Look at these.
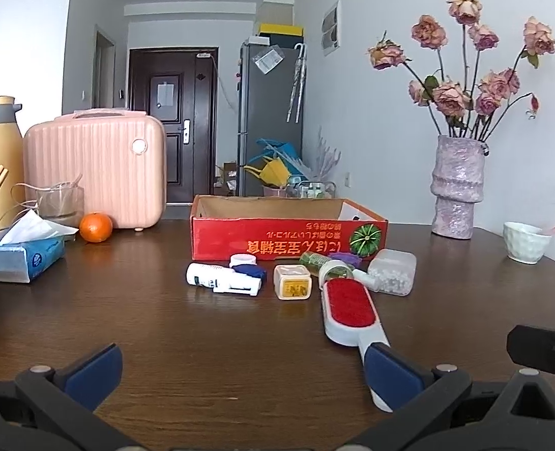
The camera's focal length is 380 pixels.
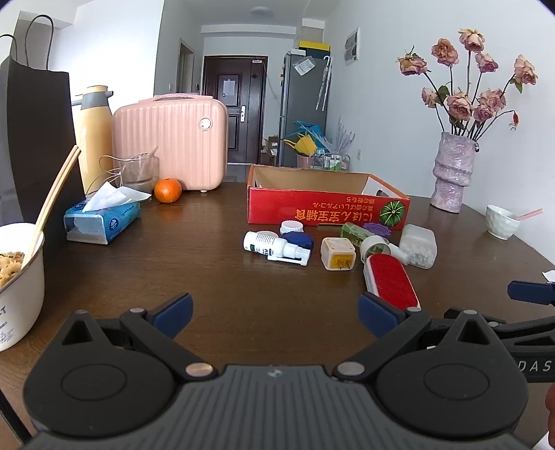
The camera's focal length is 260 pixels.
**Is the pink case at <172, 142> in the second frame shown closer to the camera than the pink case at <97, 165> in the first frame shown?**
Yes

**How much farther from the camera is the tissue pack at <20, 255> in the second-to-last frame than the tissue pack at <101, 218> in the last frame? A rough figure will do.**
9 centimetres

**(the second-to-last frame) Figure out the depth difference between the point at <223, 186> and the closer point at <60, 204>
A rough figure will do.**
392 centimetres

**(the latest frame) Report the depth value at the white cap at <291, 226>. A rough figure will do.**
44 centimetres

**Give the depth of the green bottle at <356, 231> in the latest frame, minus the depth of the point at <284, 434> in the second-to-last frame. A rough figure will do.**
18 centimetres

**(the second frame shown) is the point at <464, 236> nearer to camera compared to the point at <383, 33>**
Yes

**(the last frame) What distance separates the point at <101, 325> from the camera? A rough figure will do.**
8 centimetres

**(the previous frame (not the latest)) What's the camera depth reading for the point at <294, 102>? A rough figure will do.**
326 centimetres

